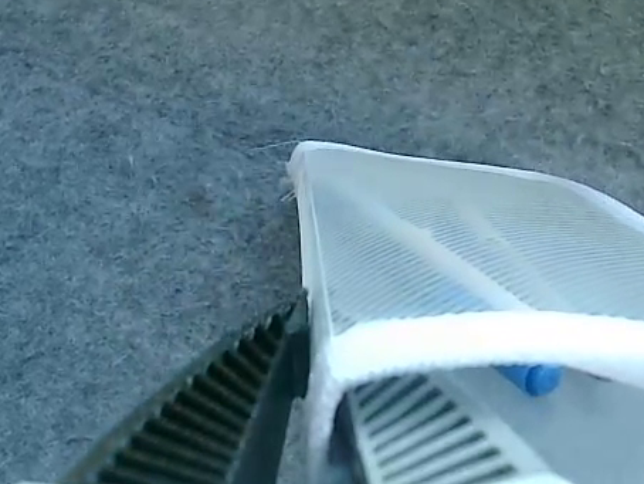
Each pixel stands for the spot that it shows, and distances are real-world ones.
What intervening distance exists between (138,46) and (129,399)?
0.18m

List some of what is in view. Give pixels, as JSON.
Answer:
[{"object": "pouch", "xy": [473, 242]}]

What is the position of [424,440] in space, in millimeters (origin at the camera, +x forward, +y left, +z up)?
(93, -15, -28)

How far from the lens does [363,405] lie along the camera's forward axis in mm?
101

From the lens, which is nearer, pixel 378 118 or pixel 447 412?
pixel 447 412

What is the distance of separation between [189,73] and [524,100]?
0.17 meters

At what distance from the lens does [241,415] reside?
101 millimetres

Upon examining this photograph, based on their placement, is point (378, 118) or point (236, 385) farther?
point (378, 118)

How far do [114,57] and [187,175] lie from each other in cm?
7.8

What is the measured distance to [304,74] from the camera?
329 millimetres

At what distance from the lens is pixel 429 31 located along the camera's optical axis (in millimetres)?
338

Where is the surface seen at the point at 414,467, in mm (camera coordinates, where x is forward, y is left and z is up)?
(89, -13, -31)

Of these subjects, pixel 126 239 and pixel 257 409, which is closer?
pixel 257 409

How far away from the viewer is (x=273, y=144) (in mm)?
317

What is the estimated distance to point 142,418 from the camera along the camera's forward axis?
0.10 m

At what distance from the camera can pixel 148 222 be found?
0.999ft

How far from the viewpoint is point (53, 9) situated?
340mm

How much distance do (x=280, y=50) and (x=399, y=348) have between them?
26.3 centimetres
